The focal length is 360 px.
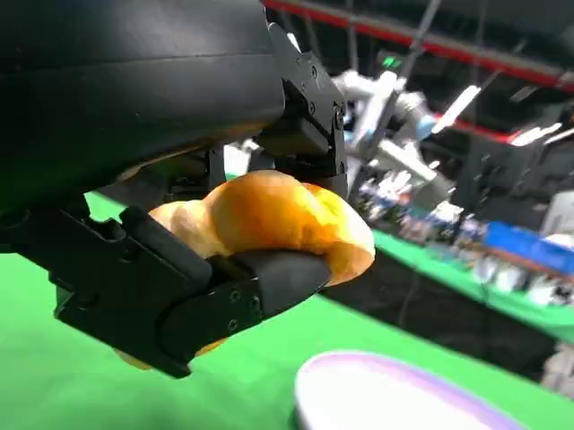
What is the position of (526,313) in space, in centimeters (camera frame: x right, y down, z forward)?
(58.1, 24.4, 86.7)

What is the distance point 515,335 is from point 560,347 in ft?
0.343

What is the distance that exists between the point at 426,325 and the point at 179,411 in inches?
32.67

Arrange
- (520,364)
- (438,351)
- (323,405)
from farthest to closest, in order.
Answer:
(520,364), (438,351), (323,405)

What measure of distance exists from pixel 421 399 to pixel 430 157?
5713 millimetres

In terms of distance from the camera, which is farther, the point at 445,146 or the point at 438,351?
the point at 445,146

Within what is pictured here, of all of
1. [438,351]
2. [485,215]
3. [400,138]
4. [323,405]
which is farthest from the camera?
[485,215]

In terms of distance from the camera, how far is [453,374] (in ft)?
1.390

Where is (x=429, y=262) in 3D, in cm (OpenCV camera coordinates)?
(37.2, 12.5, 95.6)

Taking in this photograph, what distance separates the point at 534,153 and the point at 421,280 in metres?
1.740

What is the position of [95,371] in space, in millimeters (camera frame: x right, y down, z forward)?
(-118, 94, 211)

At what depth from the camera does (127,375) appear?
0.217 meters

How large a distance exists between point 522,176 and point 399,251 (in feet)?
5.417

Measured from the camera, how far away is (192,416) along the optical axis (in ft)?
0.663

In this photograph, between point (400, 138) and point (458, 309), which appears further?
point (400, 138)

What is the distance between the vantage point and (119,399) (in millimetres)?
196

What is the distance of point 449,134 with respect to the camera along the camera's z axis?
5.441m

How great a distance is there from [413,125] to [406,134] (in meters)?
0.056

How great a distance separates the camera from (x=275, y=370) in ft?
0.935

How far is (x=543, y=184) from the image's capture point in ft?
6.735

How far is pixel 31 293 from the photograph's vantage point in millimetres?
270

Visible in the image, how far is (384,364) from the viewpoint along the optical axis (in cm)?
30.5

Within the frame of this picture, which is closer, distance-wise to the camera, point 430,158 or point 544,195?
point 544,195
